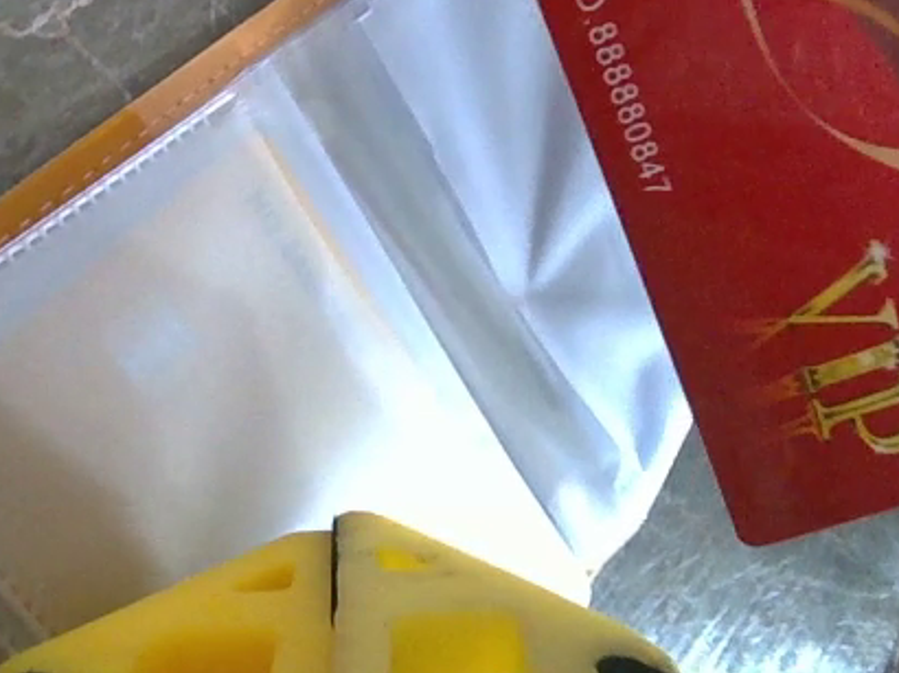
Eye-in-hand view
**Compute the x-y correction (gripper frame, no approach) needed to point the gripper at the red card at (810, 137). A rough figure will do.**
right: 0.05 m, up: 0.04 m

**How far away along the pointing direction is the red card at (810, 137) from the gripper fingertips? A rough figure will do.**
0.02 m

